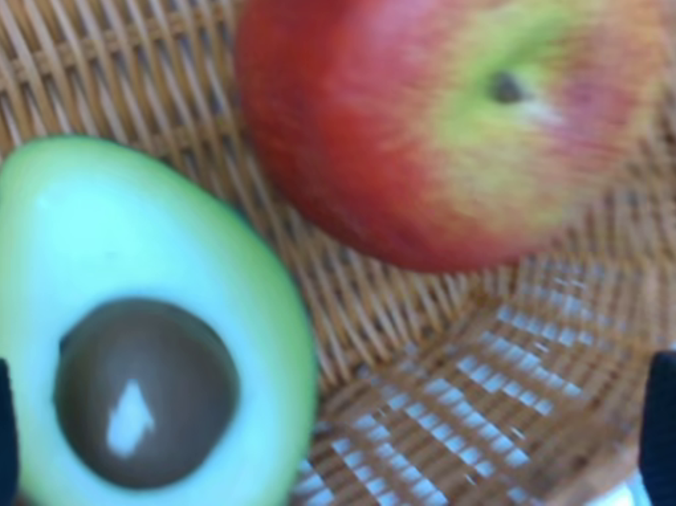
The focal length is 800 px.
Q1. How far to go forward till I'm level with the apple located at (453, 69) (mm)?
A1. 26 mm along the approach axis.

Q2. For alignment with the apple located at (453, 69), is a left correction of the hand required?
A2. No.

